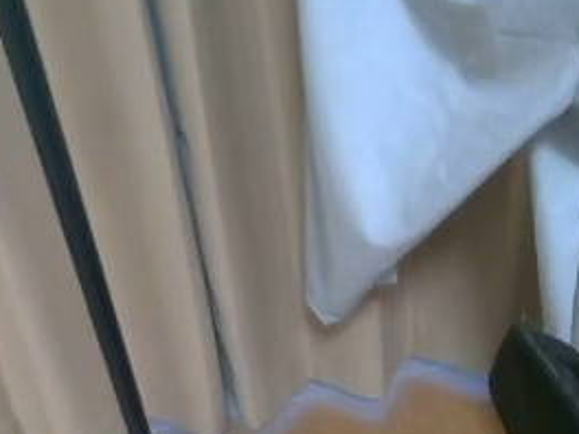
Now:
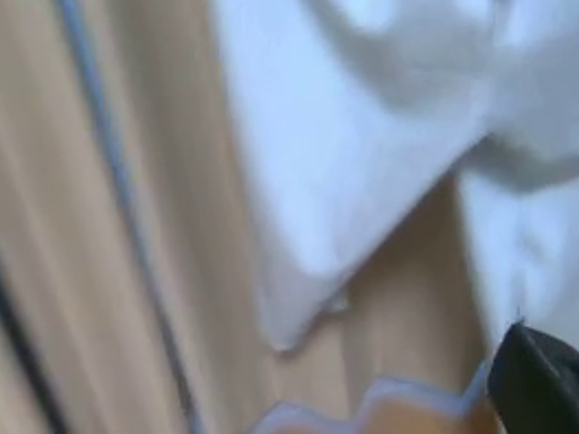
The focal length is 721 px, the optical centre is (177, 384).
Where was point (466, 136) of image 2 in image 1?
[550, 106]
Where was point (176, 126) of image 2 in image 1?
[237, 97]
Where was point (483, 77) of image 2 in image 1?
[577, 45]
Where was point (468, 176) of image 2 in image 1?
[544, 148]
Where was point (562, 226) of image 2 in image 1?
out of view
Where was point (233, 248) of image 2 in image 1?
[281, 223]
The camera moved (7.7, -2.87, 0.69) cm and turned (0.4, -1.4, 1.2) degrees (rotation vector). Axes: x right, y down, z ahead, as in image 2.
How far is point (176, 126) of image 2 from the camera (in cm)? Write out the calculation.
Match in image 1: (237, 97)
Lens distortion: small
Corrected for the turn = (237, 97) rotated by (-0.4, 1.4, -1.2) degrees = (249, 101)
Disparity in x = 249 - 176 = 73 px
Pixels from centre = 249 - 177 = 72 px
Depth = (focal length * move right - pixels from centre * move ahead) / disparity = (721 * 7.7 - 72 * 0.69) / 73 = (5551.7 - 49.68) / 73 = 5502.02 / 73 = 75.4 cm
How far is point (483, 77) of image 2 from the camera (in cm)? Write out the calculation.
Match in image 1: (577, 45)
Lens distortion: small
Corrected for the turn = (577, 45) rotated by (-0.4, 1.4, -1.2) degrees = (592, 38)
Disparity in x = 592 - 483 = 109 px
Pixels from centre = 592 - 177 = 415 px
Depth = (focal length * move right - pixels from centre * move ahead) / disparity = (721 * 7.7 - 415 * 0.69) / 109 = (5551.7 - 286.35) / 109 = 5265.35 / 109 = 48.3 cm
